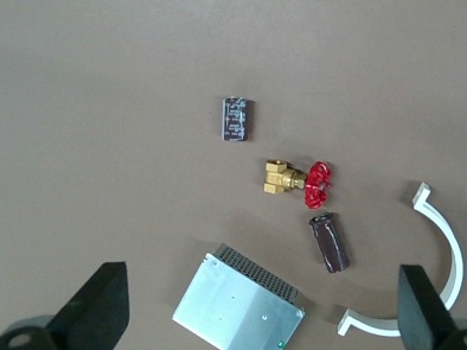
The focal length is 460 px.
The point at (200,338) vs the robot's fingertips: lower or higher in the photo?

Lower

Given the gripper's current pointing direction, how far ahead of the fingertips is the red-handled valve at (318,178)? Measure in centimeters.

32.8cm

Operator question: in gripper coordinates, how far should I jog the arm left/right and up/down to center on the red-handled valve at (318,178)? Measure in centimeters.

3.8cm to the right and 3.4cm down

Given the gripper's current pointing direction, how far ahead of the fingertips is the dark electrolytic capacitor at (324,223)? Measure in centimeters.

34.6cm

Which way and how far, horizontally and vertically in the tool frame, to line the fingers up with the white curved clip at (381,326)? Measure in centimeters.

11.1cm to the right and 20.9cm down

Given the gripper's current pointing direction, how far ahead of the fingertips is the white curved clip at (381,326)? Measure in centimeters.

34.0cm

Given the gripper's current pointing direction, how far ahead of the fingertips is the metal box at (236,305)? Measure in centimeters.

34.6cm

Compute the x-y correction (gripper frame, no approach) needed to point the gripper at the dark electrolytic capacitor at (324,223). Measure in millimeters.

46mm to the right and 90mm down

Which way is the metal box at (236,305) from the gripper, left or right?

Left

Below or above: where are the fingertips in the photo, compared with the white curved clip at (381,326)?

Above

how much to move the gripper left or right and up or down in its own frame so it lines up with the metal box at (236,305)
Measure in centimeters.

5.4cm to the left and 18.7cm down

